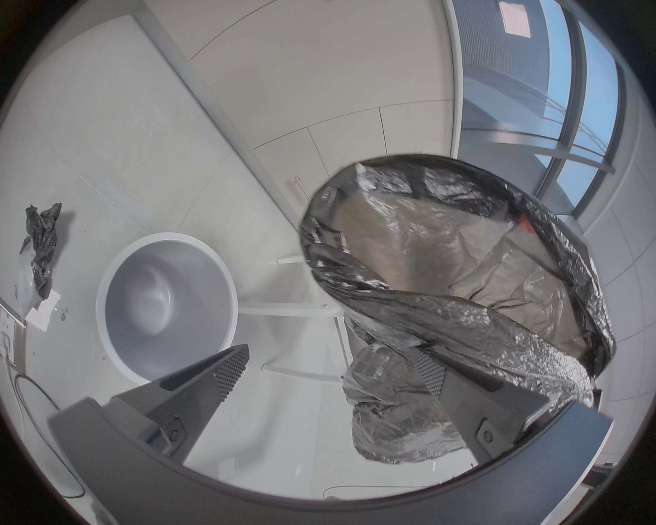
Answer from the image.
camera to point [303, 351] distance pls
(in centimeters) 101.0
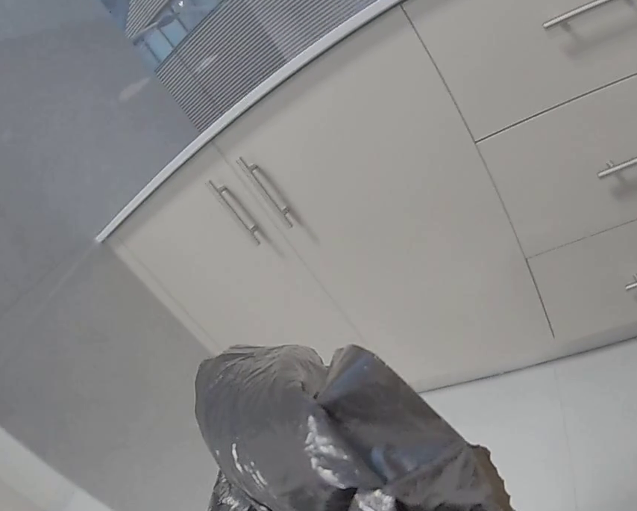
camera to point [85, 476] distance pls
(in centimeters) 61.4
